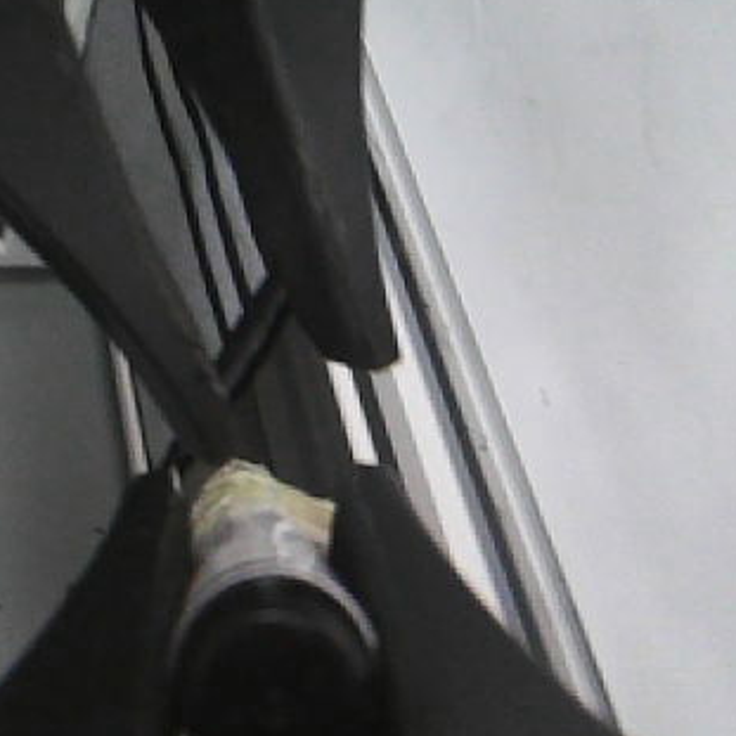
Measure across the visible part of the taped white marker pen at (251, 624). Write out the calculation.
True size ~ 1.4 cm
Endpoints: (178, 615), (377, 642)
Apparent size = sqrt((377 - 178)**2 + (642 - 615)**2) = 201 px
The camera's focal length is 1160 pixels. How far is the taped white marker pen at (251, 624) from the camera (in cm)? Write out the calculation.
Depth = focal length * true size / apparent size = 1160 * 1.4 / 201 = 8.1 cm
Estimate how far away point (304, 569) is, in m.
0.087
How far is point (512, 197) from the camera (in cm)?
40.6
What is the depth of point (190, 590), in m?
0.088
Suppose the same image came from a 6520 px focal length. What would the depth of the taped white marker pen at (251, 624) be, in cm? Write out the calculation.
Depth = focal length * true size / apparent size = 6520 * 1.4 / 201 = 45.4 cm
